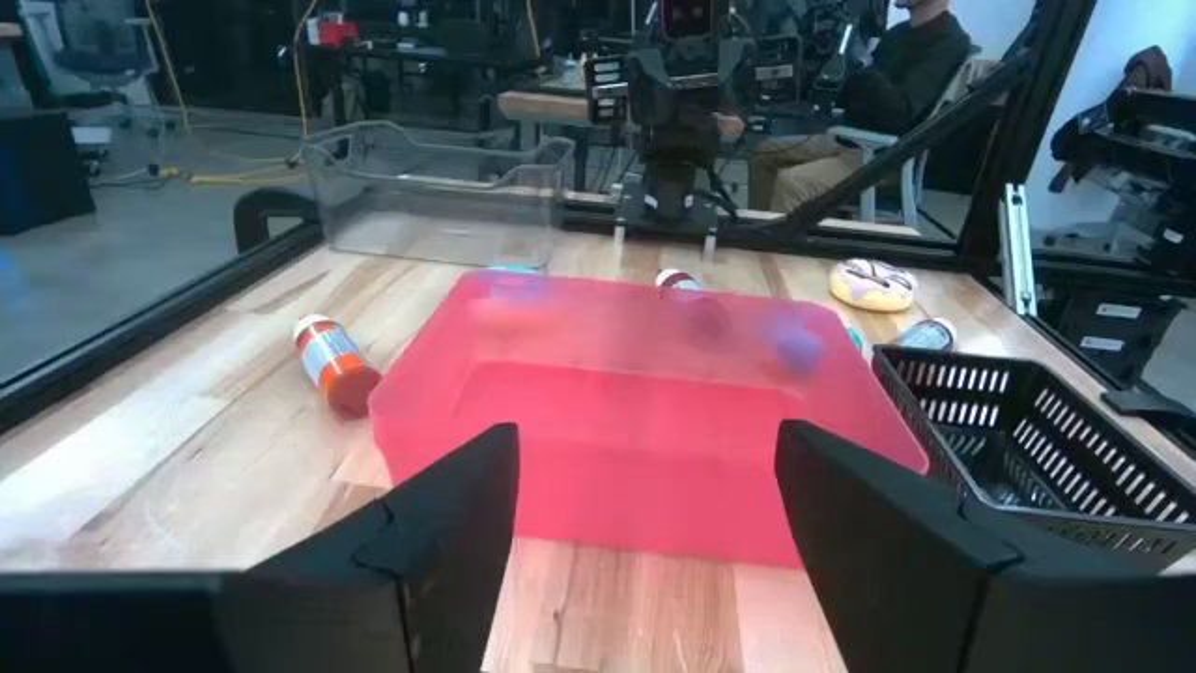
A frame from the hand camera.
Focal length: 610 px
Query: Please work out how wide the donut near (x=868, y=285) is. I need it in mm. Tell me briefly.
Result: About 81 millimeters.
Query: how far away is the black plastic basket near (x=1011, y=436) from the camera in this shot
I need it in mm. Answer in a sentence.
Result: It's 395 millimeters away.
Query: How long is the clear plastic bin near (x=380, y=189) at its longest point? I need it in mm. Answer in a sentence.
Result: It's about 245 millimeters long.
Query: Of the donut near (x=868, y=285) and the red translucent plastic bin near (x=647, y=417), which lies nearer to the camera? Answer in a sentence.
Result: I'd say the red translucent plastic bin.
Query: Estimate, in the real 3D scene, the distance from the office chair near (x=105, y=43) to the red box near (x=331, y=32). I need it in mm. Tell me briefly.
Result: 1624 millimeters or so.
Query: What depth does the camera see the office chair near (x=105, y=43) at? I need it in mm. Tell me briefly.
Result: About 4358 millimeters.
